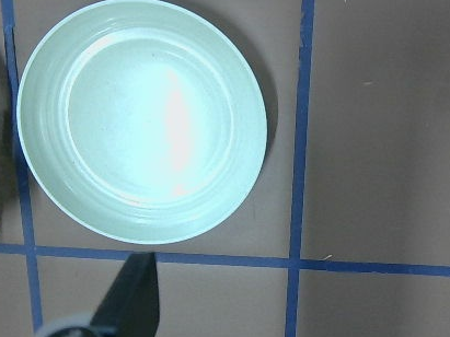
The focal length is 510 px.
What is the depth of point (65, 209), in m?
0.415
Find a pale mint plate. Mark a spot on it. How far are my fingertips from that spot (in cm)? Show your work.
Where the fingertips would meet: pixel (310, 262), depth ~ 15.9 cm
Pale mint plate: pixel (141, 126), depth ~ 41.6 cm
Ahead = object depth - fingertip depth = 41.6 - 15.9 = 25.7 cm
Right of the fingertips ~ -11.9 cm
Down from the fingertips ~ -4.8 cm
Total distance = sqrt(ahead**2 + right**2 + down**2) = sqrt(25.7**2 + (-11.9)**2 + (-4.8)**2) = 28.7 cm
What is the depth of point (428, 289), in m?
0.451
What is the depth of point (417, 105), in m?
0.408
